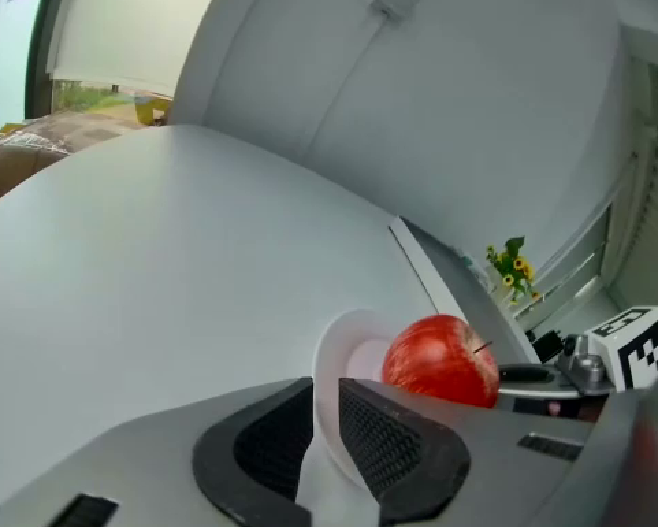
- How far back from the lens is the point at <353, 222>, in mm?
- 380 millimetres.
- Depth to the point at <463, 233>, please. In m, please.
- 0.84 metres.
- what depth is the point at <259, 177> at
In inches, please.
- 13 inches.
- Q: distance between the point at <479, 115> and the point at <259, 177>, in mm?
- 707 millimetres.
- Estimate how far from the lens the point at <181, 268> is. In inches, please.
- 5 inches.
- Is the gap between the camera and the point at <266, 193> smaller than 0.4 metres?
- Yes.
